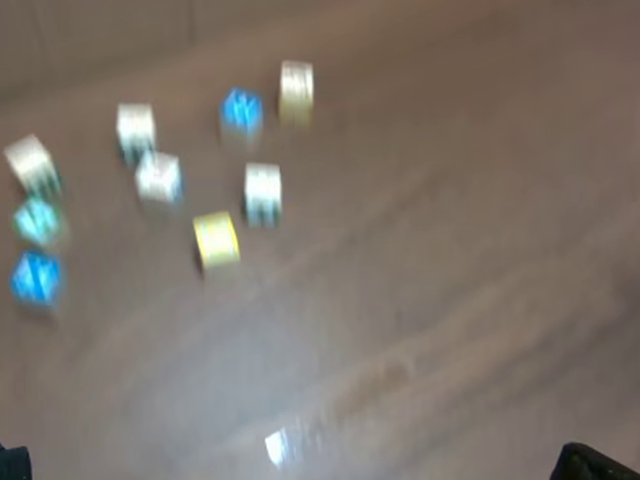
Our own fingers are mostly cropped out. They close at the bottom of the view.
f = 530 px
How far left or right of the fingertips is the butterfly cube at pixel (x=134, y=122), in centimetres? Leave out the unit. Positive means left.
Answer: +12
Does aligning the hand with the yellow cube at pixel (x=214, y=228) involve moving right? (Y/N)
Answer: N
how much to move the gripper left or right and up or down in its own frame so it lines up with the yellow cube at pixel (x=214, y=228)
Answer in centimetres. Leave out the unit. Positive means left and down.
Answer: [+4, +7]
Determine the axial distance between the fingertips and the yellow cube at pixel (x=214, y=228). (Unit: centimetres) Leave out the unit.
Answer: 33
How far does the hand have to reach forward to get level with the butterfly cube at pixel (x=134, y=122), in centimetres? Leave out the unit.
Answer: 41
